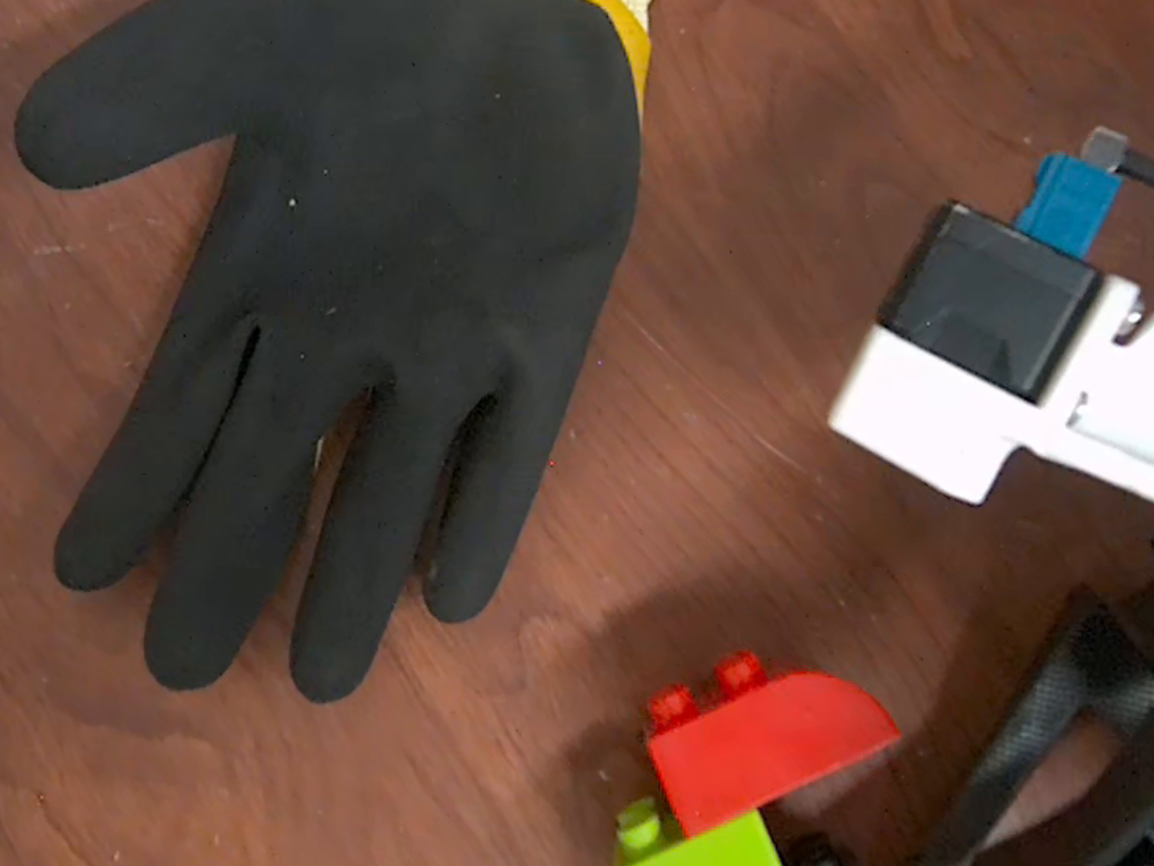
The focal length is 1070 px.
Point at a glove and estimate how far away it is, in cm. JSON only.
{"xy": [415, 67], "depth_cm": 27.1}
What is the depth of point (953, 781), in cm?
24.8
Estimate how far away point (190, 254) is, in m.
0.27
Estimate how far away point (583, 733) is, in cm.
24.9
